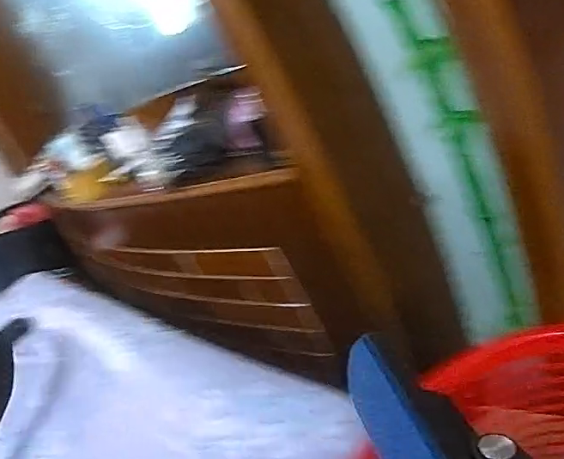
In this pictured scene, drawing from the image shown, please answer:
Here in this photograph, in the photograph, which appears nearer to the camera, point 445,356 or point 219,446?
point 219,446

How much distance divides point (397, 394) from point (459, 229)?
62.1 cm

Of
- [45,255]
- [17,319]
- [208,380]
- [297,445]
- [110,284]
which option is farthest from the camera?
[45,255]

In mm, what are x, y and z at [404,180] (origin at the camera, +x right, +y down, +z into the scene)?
(157, -60, 658)

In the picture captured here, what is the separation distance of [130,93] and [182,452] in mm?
795

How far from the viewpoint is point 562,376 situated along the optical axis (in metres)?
0.31

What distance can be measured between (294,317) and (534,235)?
446 millimetres

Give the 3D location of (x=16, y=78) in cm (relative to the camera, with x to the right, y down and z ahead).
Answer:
(-80.4, -46.4, 142.5)

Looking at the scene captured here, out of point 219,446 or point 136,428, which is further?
point 136,428

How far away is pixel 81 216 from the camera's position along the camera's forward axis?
1153 mm

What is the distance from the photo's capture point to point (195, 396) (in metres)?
0.48

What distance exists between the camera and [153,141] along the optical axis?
0.82 m

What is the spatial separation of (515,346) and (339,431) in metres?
0.14

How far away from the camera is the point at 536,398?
1.055ft

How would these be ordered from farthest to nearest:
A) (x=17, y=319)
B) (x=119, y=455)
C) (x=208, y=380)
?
(x=17, y=319) → (x=208, y=380) → (x=119, y=455)

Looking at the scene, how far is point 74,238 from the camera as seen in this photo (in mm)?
1457

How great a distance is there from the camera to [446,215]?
0.68 m

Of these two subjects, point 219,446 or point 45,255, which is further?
point 45,255

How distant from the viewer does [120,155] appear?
3.314ft

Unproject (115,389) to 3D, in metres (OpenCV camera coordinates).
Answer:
(-0.177, 0.179, 0.543)

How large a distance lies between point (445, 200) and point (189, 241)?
1.327 feet

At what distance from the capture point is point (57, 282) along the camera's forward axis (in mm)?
920

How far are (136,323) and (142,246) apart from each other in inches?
12.60
